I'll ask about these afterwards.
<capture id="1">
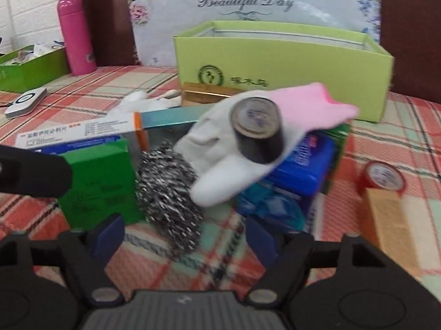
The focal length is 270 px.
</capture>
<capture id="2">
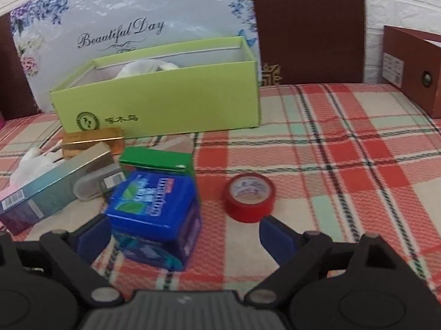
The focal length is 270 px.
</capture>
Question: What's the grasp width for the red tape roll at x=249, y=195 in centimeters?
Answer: 4.5cm

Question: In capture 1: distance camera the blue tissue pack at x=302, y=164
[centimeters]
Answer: 14.8cm

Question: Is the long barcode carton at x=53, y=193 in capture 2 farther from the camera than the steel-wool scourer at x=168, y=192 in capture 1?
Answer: Yes

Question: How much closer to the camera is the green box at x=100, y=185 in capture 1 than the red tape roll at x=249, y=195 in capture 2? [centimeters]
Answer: 4.8cm

